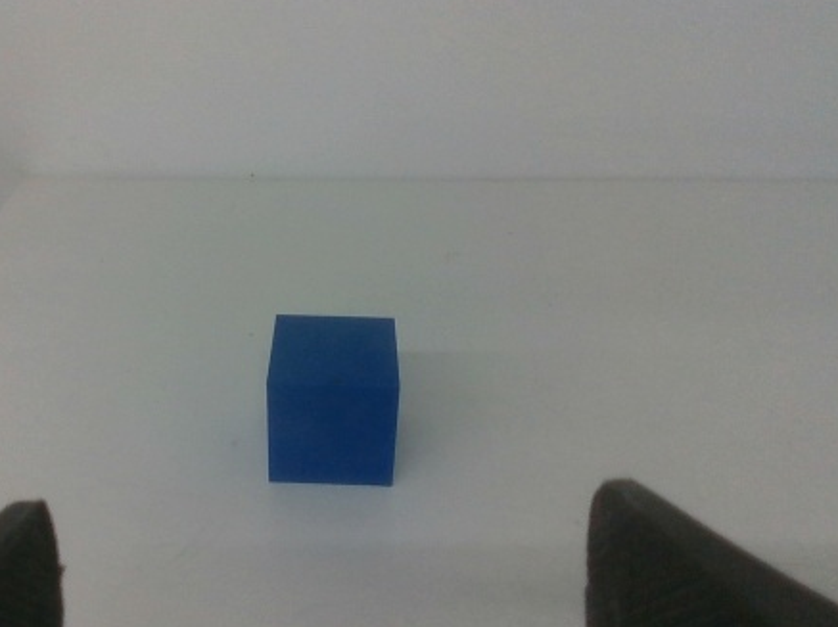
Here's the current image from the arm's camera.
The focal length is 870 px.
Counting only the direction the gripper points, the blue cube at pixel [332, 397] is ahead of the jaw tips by 195 mm.
